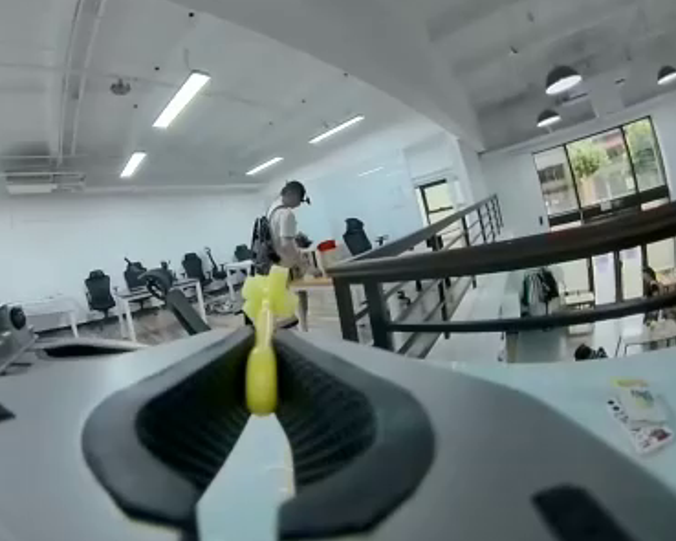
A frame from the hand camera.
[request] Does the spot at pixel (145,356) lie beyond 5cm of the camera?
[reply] Yes.
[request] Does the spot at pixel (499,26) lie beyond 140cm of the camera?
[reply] Yes.
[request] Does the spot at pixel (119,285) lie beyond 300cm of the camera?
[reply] Yes.
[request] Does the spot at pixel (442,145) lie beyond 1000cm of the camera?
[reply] No.
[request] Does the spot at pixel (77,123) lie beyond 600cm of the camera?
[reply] No.
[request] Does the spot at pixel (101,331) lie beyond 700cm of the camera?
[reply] No.
